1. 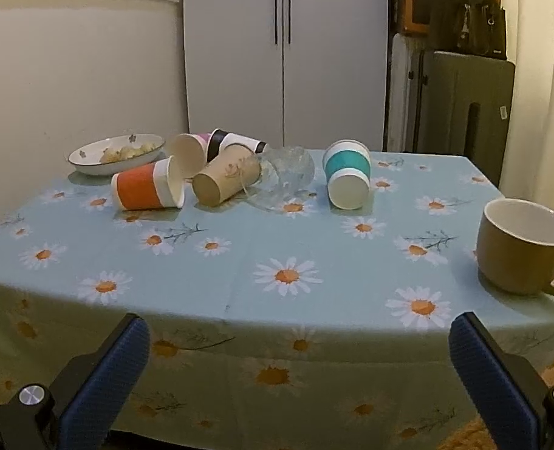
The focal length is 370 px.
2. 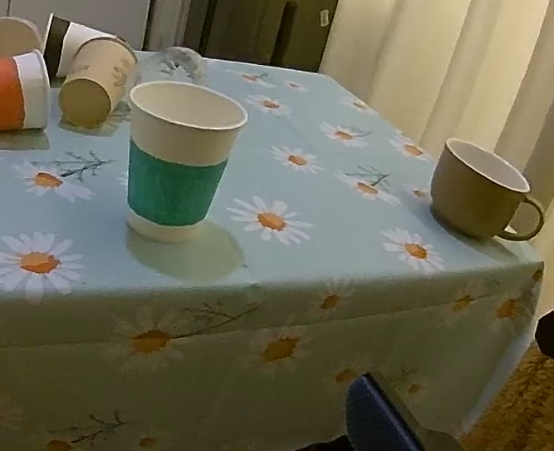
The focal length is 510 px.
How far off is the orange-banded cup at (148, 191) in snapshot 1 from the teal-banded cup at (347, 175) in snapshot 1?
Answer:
About 0.260 m.
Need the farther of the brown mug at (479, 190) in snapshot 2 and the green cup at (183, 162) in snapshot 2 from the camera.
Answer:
The brown mug.
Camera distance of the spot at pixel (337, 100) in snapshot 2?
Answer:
About 0.748 m.
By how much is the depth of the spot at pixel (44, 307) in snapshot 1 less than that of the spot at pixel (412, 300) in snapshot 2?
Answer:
0.079 m.
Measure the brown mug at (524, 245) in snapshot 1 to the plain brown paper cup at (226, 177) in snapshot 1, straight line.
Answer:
About 0.370 m.
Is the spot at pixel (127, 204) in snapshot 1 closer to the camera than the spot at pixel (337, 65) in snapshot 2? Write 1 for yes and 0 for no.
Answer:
1
